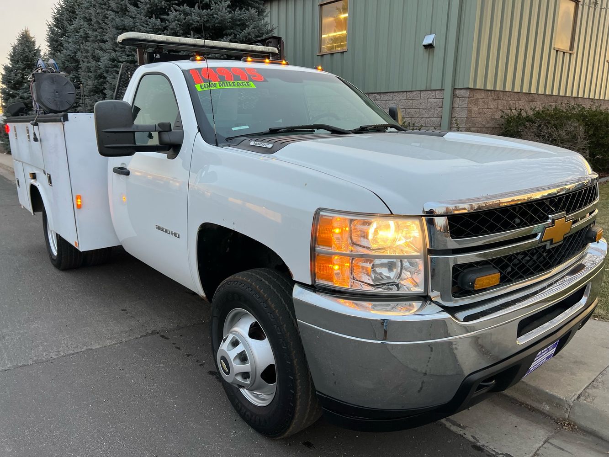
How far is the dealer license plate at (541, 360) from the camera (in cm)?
243.8
